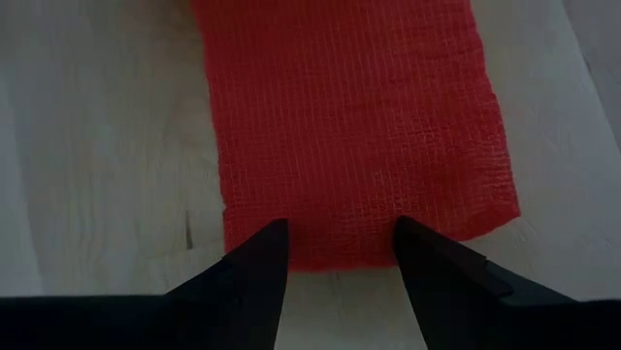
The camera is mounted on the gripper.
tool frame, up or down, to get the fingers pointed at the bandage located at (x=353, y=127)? up
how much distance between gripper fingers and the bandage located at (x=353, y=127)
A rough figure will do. 35mm
